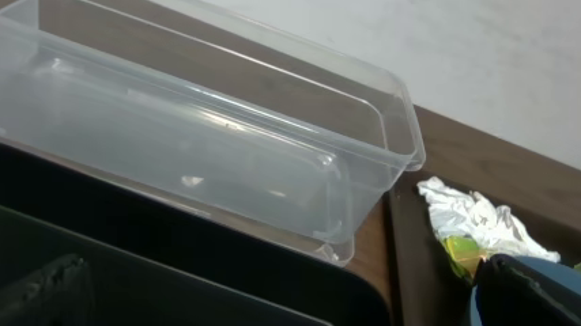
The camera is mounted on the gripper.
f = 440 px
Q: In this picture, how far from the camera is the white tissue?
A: It's 0.398 meters away.
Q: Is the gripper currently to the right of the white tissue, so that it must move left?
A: Nope.
